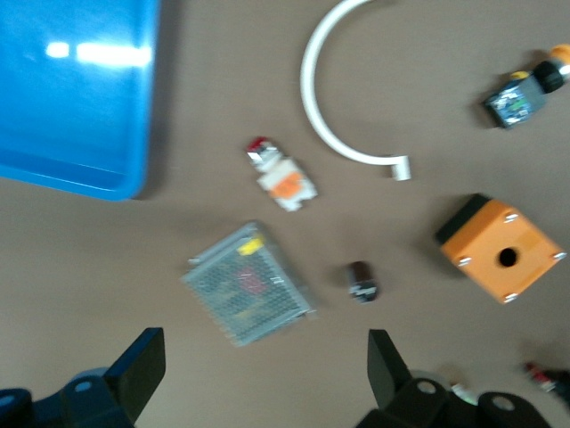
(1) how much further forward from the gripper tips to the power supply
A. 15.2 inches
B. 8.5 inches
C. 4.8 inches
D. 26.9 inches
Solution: B
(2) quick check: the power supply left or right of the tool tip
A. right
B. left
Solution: B
